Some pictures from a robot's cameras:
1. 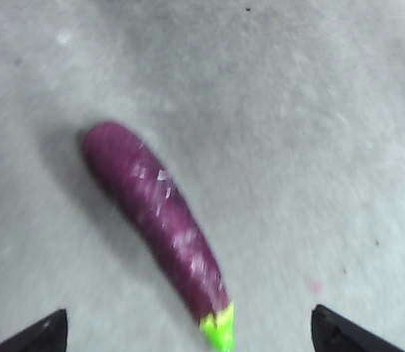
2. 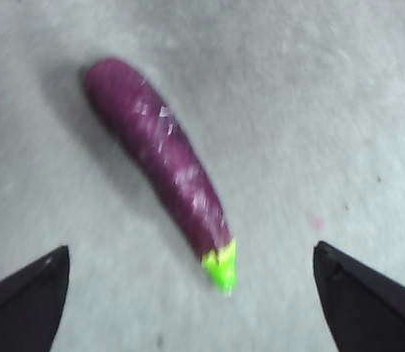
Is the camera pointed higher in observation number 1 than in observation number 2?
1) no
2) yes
2
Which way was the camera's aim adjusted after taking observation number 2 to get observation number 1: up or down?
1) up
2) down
1
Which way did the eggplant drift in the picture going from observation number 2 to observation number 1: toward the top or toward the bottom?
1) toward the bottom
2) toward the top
1
